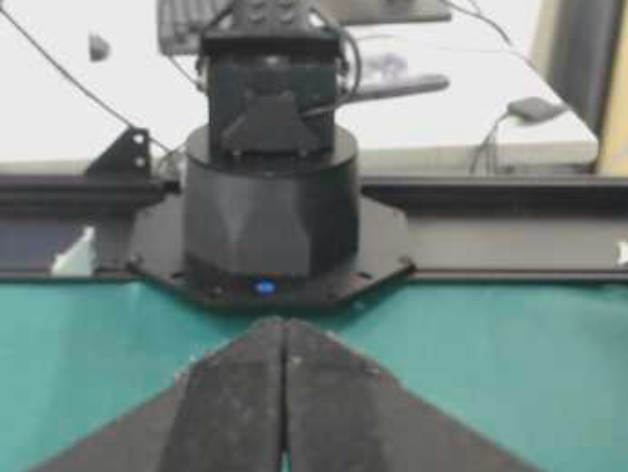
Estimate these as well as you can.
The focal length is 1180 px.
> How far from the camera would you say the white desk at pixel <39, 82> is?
Depth: 122.1 cm.
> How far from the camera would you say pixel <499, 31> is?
Depth: 140.5 cm.
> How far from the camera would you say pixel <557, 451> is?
Depth: 65.8 cm.
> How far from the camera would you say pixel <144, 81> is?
Depth: 124.0 cm.
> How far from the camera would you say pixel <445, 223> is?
Depth: 92.8 cm.
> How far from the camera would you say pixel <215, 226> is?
Depth: 78.1 cm.
